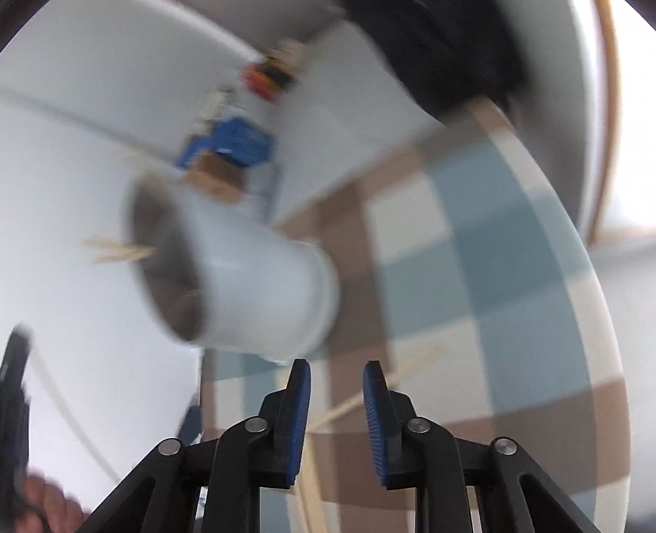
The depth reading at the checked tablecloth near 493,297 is 15.0 cm.
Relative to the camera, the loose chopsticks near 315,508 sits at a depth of 17.8 cm.
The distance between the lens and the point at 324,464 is 19.1 cm.
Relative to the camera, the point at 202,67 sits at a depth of 147.9 cm.
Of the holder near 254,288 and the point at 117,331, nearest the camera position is the holder near 254,288.
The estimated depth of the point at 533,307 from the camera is 13.0 cm.
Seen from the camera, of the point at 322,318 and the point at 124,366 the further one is the point at 124,366.
